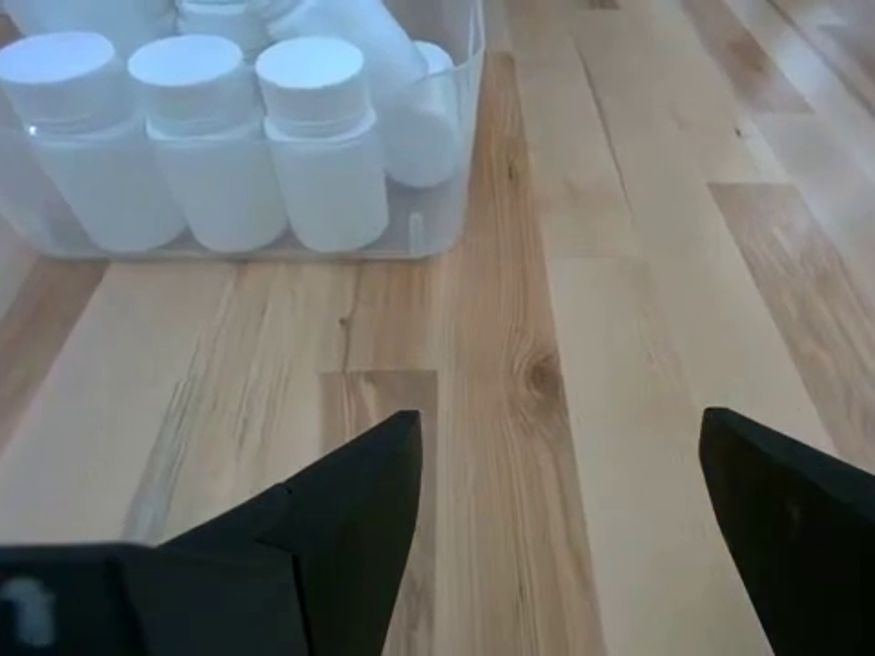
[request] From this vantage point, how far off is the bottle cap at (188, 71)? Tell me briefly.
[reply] Estimated at 7 in.
